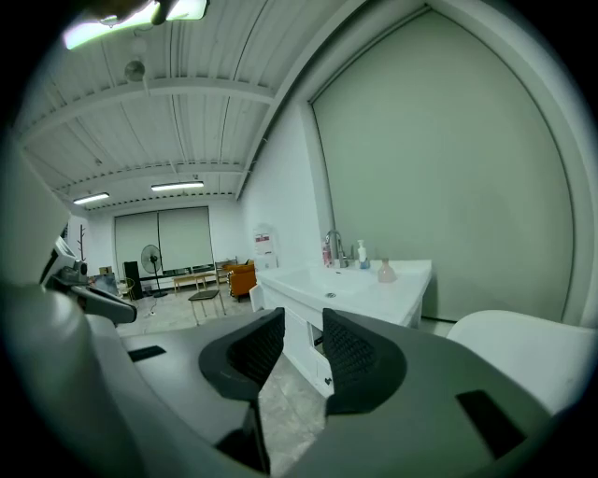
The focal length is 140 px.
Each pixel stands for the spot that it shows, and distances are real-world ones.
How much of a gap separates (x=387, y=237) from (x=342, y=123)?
1.038 m

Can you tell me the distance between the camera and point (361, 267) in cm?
76.6

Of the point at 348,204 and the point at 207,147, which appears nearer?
the point at 348,204

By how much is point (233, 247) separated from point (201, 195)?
2154 mm

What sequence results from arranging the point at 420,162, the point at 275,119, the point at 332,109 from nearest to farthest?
the point at 420,162 → the point at 332,109 → the point at 275,119

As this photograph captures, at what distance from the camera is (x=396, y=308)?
29.8cm

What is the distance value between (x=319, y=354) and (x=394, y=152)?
1188mm

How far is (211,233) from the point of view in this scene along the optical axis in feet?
13.930

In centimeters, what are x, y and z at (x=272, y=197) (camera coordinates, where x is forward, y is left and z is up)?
(200.5, 41.9, 61.5)

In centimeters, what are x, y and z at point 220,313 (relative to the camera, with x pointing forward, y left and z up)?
(199.9, 132.3, -122.9)

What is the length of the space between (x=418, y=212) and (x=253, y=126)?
8.489ft

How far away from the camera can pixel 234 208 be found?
4622mm

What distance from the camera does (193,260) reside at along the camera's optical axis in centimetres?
397.2

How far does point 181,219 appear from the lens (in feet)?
12.686

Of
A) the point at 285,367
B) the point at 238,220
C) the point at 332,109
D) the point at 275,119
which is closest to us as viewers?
the point at 285,367

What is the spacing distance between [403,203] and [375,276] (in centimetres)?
47.6

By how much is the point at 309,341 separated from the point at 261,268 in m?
1.516

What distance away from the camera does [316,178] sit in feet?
3.931

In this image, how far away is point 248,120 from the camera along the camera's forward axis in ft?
5.805

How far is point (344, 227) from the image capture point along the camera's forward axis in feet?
3.729

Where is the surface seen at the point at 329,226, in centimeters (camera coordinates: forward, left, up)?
(121.4, -24.9, 11.2)

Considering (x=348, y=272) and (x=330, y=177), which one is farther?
(x=330, y=177)

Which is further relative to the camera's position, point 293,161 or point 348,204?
point 293,161
